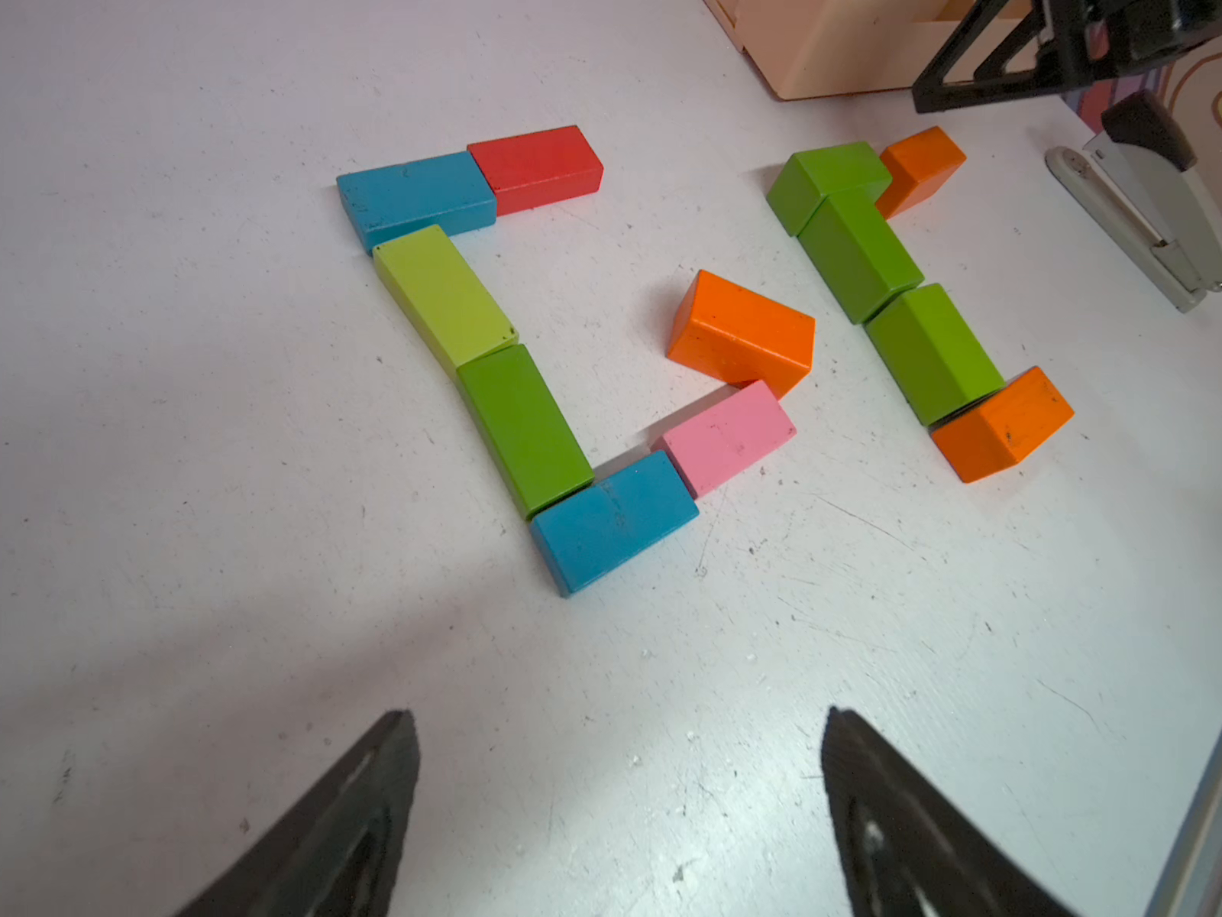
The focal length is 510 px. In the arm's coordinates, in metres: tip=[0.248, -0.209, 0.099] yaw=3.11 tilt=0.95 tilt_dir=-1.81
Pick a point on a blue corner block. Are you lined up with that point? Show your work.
Blue corner block: at (614, 520)
Where the gripper would land if lowered straight down: (543, 730)
Offset right in the picture ~ 0.020 m
Offset up in the picture ~ 0.065 m
Picture right, in the arm's axes = (cos(yaw), sin(yaw)) = (cos(3.11), sin(3.11)) = (-1.000, 0.032)
Picture up, in the arm's axes = (-sin(yaw), cos(yaw)) = (-0.032, -1.000)
Move = offset right * picture right + offset up * picture up = 0.020 * (-1.000, 0.032) + 0.065 * (-0.032, -1.000) = (-0.022, -0.064) m
Target = tip + move = (0.248, -0.209) + (-0.022, -0.064) = (0.226, -0.273) m
Length of the move = sqrt((-0.022)**2 + (-0.064)**2) = 0.068 m
Lined up (within 0.02 m)? 0.068 >= 0.02, so no
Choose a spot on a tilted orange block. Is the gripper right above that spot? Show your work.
Tilted orange block: at (741, 333)
Where the gripper would land if lowered straight down: (543, 730)
Offset right in the picture ~ 0.073 m
Offset up in the picture ~ 0.143 m
Picture right, in the arm's axes = (cos(yaw), sin(yaw)) = (cos(3.11), sin(3.11)) = (-1.000, 0.032)
Picture up, in the arm's axes = (-sin(yaw), cos(yaw)) = (-0.032, -1.000)
Move = offset right * picture right + offset up * picture up = 0.073 * (-1.000, 0.032) + 0.143 * (-0.032, -1.000) = (-0.078, -0.141) m
Target = tip + move = (0.248, -0.209) + (-0.078, -0.141) = (0.170, -0.350) m
Length of the move = sqrt((-0.078)**2 + (-0.141)**2) = 0.161 m
Lined up (within 0.02 m)? 0.161 >= 0.02, so no
